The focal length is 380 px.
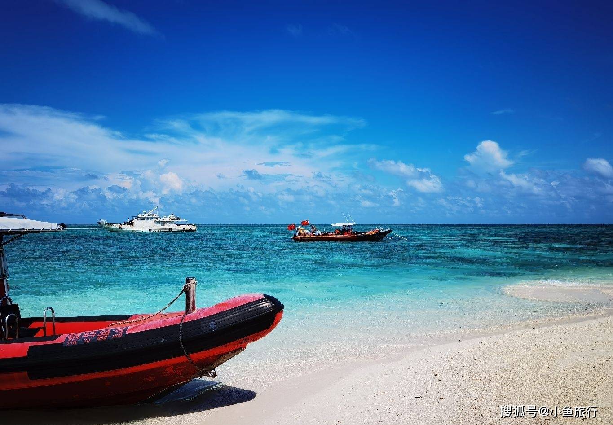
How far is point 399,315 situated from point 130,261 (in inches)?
839

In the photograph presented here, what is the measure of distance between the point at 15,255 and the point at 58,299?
20.3 m

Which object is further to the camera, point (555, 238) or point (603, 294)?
point (555, 238)

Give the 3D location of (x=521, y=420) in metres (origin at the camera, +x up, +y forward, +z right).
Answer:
(-2.32, 4.26, 2.40)

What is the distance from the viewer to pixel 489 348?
6.75 metres

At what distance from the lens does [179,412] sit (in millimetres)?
5066

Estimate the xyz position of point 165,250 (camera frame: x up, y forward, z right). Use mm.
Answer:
(-3616, 36156, -13399)

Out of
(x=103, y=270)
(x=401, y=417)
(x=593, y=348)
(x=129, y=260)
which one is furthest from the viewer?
(x=129, y=260)

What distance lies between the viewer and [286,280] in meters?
18.2

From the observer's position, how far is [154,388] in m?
4.91

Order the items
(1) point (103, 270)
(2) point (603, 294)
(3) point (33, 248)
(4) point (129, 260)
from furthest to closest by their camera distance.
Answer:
1. (3) point (33, 248)
2. (4) point (129, 260)
3. (1) point (103, 270)
4. (2) point (603, 294)

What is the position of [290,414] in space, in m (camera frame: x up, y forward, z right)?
(-2.57, 4.84, -0.21)

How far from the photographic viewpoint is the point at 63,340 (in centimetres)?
466

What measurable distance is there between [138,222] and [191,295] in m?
80.9

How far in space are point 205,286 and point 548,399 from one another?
14.2 metres

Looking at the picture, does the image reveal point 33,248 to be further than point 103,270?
Yes

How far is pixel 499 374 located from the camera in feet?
18.0

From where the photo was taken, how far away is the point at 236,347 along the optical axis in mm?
4887

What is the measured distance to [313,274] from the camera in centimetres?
2027

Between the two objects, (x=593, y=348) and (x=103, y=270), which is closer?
(x=593, y=348)

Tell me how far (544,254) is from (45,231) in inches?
1418

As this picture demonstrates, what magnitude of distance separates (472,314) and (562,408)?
621 cm

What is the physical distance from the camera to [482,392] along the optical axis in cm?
498
